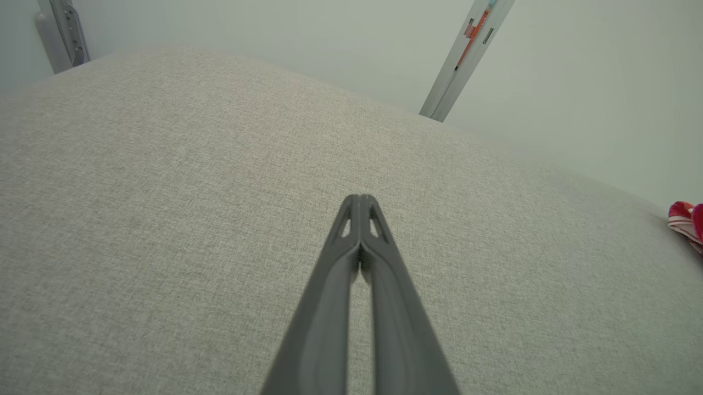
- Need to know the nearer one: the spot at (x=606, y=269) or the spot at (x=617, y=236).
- the spot at (x=606, y=269)
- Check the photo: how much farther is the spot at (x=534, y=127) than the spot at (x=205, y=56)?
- 14 in
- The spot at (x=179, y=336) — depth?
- 5 in
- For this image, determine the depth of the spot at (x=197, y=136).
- 9 in
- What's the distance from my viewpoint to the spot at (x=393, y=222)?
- 9 in
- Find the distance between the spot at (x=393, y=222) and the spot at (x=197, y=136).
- 7 in
